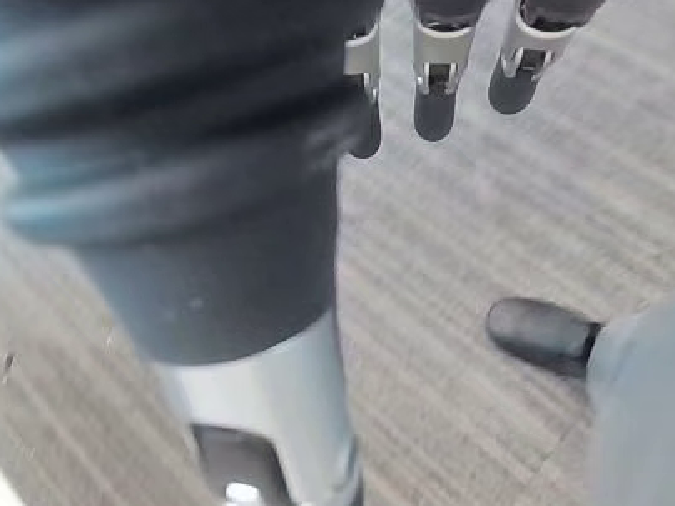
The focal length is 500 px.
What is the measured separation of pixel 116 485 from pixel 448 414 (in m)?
0.43

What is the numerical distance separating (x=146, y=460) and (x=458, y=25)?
68.5cm

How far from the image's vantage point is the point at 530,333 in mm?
539

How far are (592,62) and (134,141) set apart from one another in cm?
74.5

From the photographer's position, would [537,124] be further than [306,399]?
Yes

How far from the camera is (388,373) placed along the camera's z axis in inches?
24.27

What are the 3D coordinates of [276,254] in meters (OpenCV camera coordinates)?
(-0.008, 0.000, 0.064)

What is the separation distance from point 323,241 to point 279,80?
0.02 m

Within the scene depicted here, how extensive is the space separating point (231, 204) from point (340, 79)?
0.02 meters

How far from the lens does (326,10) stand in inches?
2.16

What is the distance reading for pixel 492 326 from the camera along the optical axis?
57.6cm

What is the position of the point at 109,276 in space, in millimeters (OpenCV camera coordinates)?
(-28, 3, 64)

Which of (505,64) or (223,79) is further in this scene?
(505,64)

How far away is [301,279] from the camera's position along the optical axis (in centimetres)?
6.8

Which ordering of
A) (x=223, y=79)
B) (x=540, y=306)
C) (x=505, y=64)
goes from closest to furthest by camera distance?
(x=223, y=79)
(x=505, y=64)
(x=540, y=306)

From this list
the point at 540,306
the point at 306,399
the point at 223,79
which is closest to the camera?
the point at 223,79

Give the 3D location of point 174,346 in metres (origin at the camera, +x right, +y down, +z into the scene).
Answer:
(-0.021, 0.012, 0.066)

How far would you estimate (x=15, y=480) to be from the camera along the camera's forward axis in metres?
0.69

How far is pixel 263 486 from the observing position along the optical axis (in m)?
0.08

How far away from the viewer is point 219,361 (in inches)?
2.62

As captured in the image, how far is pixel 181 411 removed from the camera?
0.07 metres

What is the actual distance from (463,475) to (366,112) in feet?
1.92

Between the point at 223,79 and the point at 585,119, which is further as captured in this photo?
the point at 585,119
